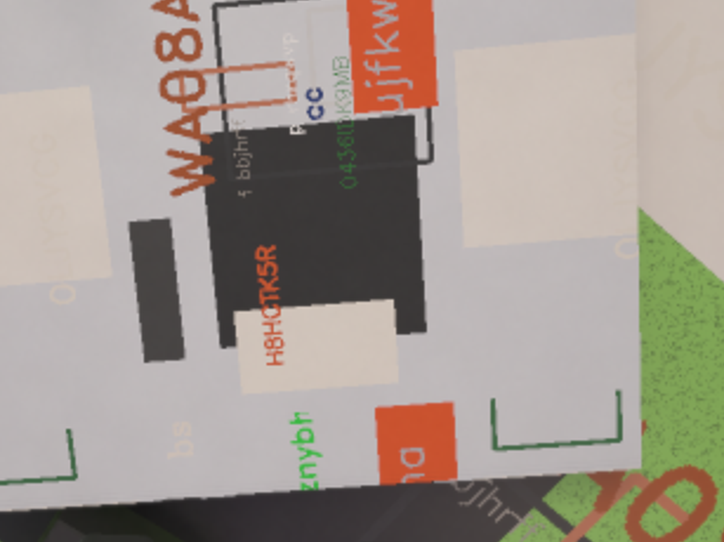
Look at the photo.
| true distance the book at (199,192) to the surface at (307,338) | 5.1 cm |
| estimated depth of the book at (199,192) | 21.1 cm |
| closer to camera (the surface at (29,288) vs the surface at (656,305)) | the surface at (29,288) |
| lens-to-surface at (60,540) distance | 22.5 cm |
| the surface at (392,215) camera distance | 21.9 cm |
